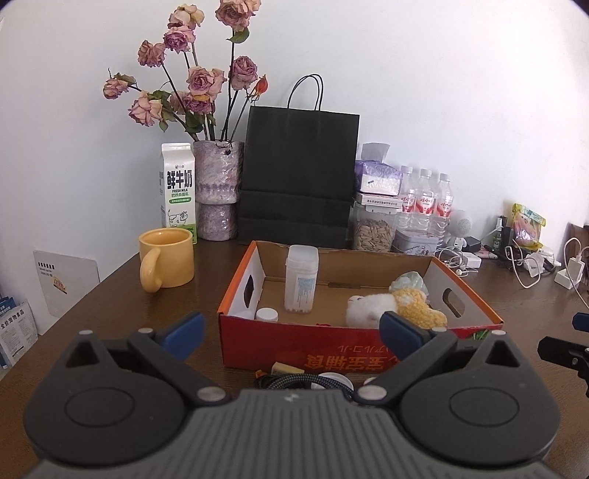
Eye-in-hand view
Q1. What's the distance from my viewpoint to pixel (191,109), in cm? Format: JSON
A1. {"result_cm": 48.9}

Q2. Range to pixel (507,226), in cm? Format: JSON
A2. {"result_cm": 73.1}

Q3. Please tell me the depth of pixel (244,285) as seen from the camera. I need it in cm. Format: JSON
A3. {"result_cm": 34.7}

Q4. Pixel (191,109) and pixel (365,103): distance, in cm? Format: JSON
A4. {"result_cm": 44.3}

